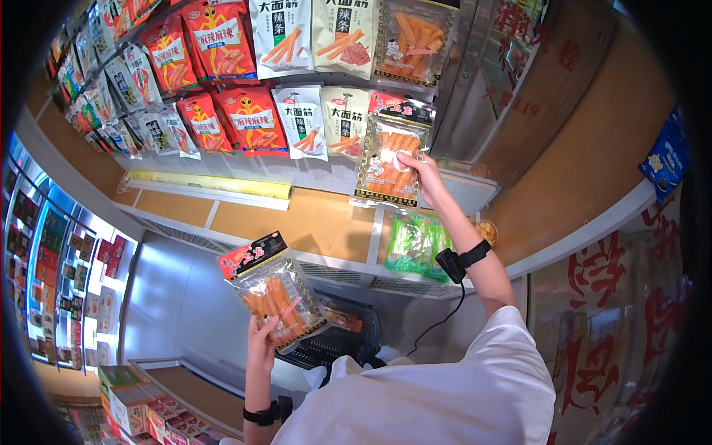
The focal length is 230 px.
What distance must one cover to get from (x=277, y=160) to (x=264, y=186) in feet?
0.674

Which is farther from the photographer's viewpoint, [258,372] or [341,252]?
[341,252]

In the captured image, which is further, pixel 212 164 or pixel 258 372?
pixel 212 164

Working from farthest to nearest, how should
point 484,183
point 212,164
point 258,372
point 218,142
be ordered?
point 212,164, point 484,183, point 218,142, point 258,372

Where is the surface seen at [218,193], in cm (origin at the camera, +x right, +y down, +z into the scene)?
(-67.7, -15.4, 102.4)

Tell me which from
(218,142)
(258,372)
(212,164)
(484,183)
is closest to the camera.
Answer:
(258,372)

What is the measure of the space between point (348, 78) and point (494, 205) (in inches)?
32.02

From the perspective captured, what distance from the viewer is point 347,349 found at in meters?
1.196

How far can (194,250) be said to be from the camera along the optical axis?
156.2cm

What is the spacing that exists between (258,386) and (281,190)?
842 millimetres

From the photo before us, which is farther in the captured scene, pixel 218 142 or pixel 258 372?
pixel 218 142

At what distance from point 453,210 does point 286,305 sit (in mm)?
353

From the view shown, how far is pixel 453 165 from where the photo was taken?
1077mm

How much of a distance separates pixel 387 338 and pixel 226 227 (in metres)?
1.153

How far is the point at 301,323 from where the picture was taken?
0.412m

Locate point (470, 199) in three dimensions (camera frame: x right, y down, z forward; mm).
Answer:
(486, -98, 830)

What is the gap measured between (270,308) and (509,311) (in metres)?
0.400

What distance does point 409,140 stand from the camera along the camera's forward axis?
0.420 meters

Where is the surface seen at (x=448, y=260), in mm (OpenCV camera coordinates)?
(182, 68, 392)

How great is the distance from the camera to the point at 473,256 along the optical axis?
35.1cm

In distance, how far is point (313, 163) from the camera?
824mm

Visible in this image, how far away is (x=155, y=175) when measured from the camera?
107.4 centimetres

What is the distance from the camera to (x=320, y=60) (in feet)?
1.238
